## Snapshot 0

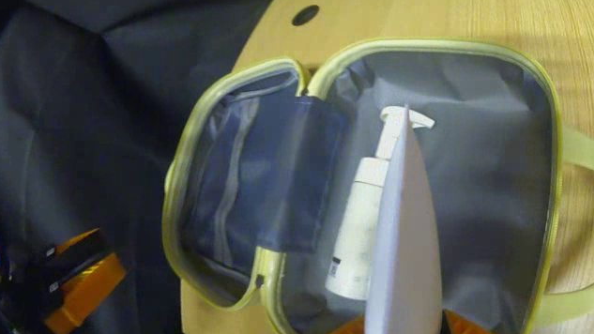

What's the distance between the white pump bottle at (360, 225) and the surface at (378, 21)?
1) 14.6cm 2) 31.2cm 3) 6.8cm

2

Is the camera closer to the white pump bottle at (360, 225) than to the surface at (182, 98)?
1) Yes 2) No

1

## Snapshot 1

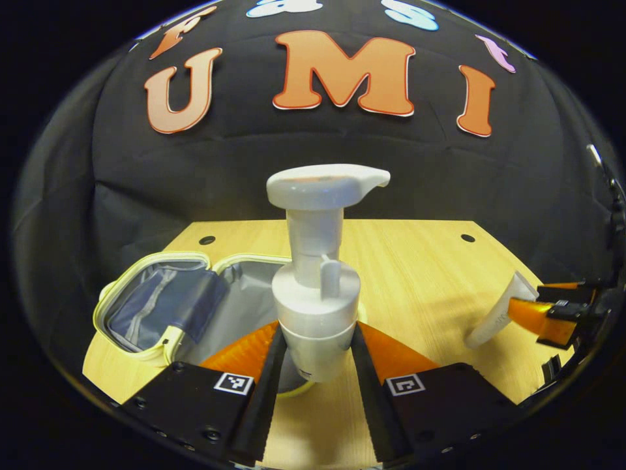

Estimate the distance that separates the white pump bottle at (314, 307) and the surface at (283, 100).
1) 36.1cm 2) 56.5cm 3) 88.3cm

2

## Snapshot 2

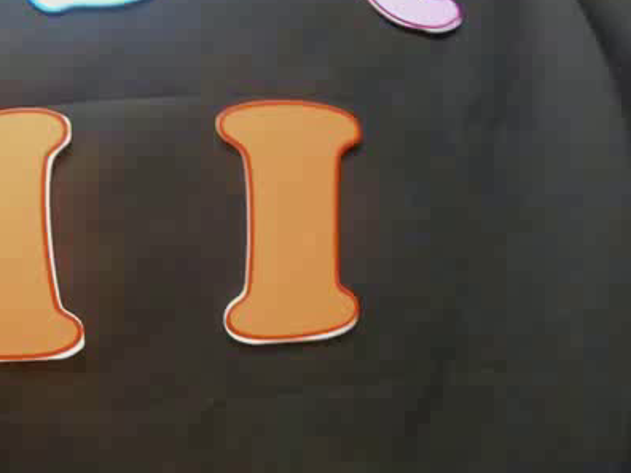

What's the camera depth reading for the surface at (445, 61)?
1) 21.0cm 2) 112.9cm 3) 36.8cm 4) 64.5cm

4

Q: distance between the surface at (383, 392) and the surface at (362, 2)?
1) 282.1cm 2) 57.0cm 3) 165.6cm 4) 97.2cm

2

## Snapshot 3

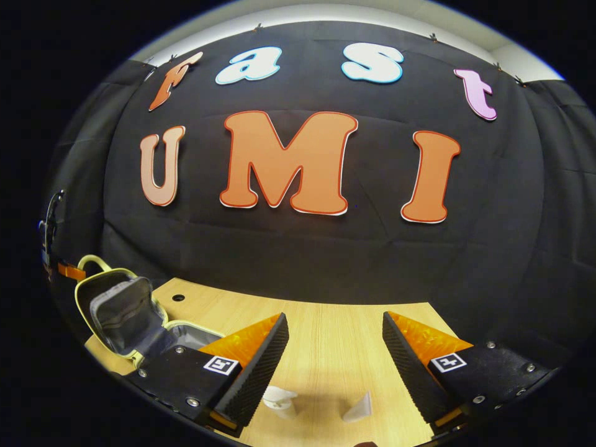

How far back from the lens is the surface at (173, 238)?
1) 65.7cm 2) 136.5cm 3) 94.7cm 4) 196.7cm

1

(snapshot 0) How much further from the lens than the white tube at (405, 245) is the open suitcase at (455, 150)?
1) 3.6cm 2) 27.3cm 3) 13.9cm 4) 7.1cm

3

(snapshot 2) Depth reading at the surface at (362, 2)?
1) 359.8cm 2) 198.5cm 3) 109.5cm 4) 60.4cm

4

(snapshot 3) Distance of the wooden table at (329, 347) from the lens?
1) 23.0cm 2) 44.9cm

2

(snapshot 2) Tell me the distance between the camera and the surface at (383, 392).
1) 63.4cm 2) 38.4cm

1

